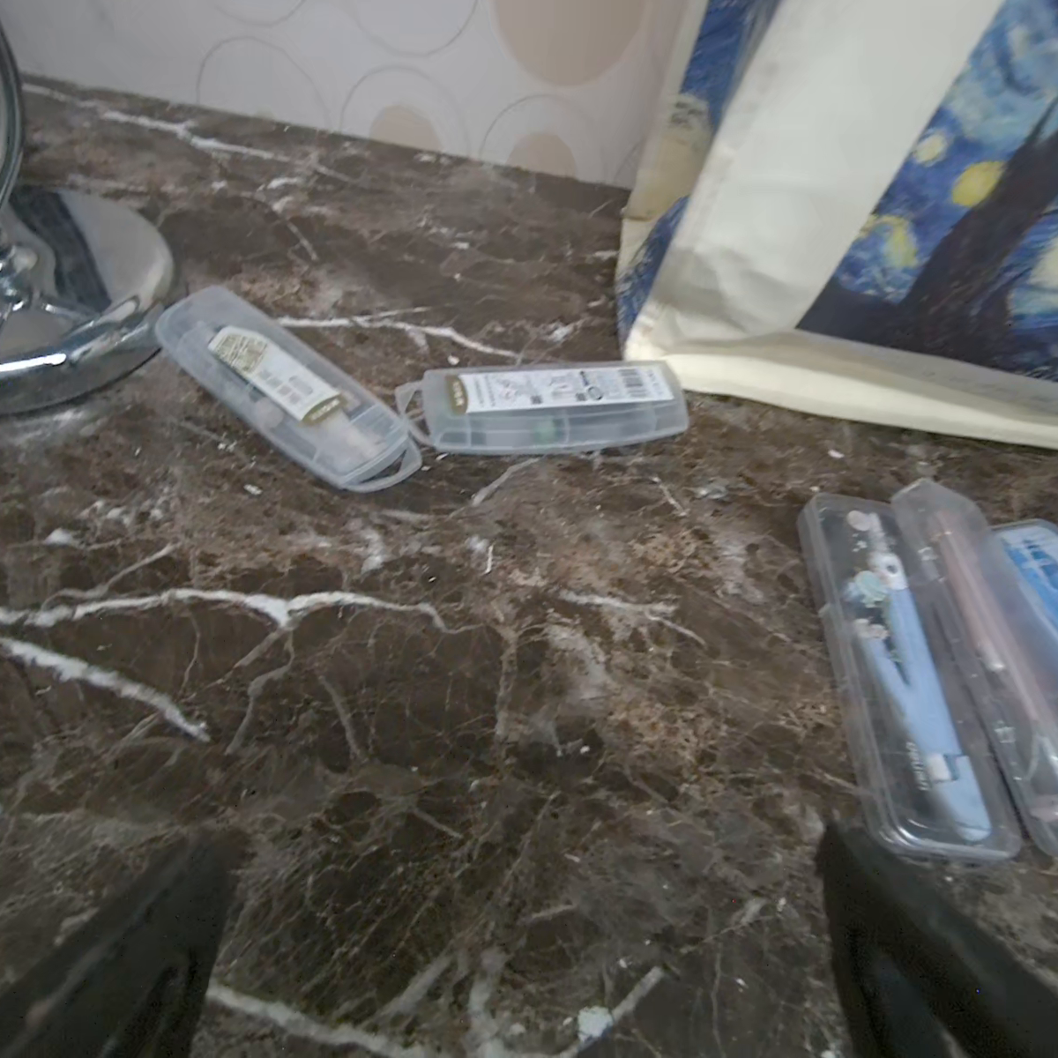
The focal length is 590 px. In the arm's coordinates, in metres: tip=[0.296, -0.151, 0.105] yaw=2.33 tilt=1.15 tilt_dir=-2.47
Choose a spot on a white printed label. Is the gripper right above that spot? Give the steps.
White printed label: at (264, 365)
Going straight down, the gripper lands at: (462, 936)
Error right in the picture ≈ -0.100 m
Error up in the picture ≈ 0.198 m
Picture right, in the arm's axes = (cos(yaw), sin(yaw)) = (cos(2.33), sin(2.33)) = (-0.688, 0.725)
Picture up, in the arm's axes = (-sin(yaw), cos(yaw)) = (-0.725, -0.688)
Move = error right × picture right + error up × picture up = -0.100 × (-0.688, 0.725) + 0.198 × (-0.725, -0.688) = (-0.075, -0.209) m
Target = tip + move = (0.296, -0.151) + (-0.075, -0.209) = (0.221, -0.360) m
Distance to move = √((-0.075)² + (-0.209)²) = 0.222 m
Lined up (within 0.02 m)? 0.222 ≥ 0.02, so no
